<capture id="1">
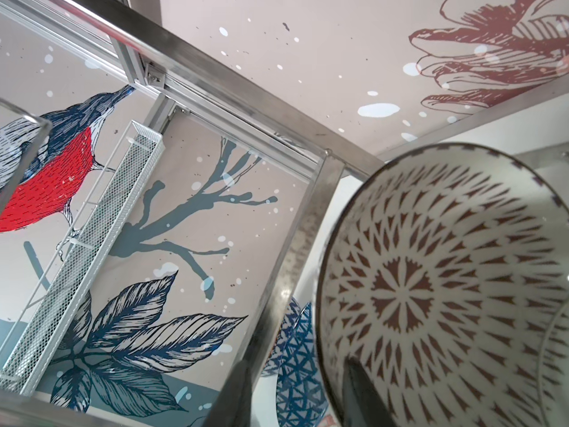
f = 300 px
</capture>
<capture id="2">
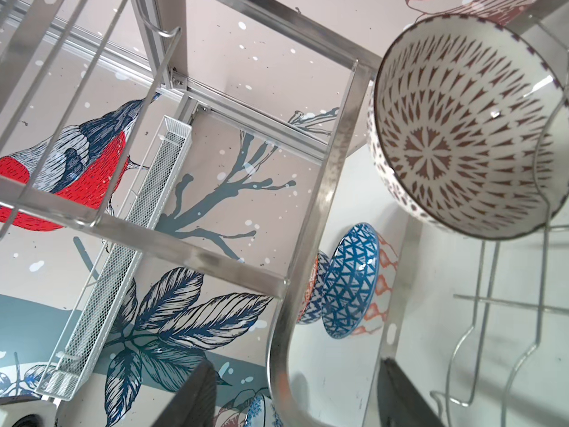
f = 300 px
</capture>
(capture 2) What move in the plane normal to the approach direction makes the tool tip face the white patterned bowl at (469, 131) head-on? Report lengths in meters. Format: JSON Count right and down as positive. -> {"right_m": 0.113, "down_m": -0.037}
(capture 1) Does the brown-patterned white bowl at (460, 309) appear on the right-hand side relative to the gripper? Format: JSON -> {"result": true}
